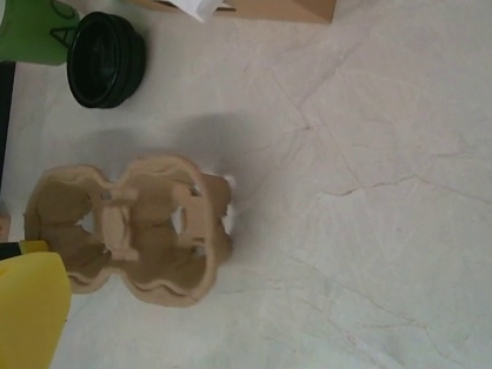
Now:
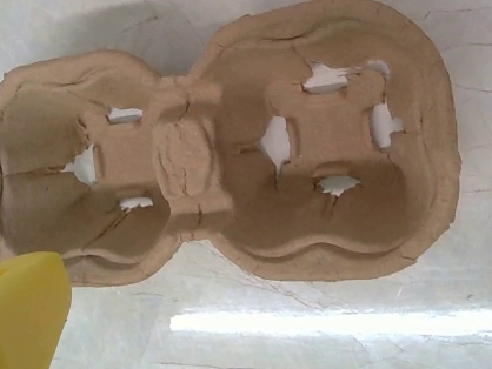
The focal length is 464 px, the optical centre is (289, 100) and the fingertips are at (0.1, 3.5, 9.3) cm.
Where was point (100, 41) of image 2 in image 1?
[266, 139]
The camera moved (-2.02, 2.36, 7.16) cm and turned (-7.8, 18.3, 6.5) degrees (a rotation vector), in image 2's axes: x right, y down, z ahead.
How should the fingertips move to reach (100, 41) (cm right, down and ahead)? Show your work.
In image 1: (266, 139)
Lens distortion: small
Without the rotation = (266, 139) rotated by (7.8, -18.3, -6.5) degrees = (111, 87)
Shift in y = 87 - 41 = 46 px
Pixels from centre = 87 - 100 = -13 px
Depth = (focal length × move down - pixels from centre × move ahead) / shift = (464 × 2.36 - (-13) × 7.16) / 46 = (1095.04 - (-93.08)) / 46 = 1188.12 / 46 = 25.8 cm
Right of the camera = (x - centre x) × depth / focal length = (100 - 289) × 25.8 / 464 = -10.5 cm
Down from the camera = (y - centre y) × depth / focal length = (41 - 100) × 25.8 / 464 = -3.3 cm
Offset = (right, down, depth) - fingertips = (-10.5, -3.3, 25.8) - (0.1, 3.5, 9.3) = (-10.6, -6.8, 16.5) cm
If I closed now, would that point be between the fingertips? no
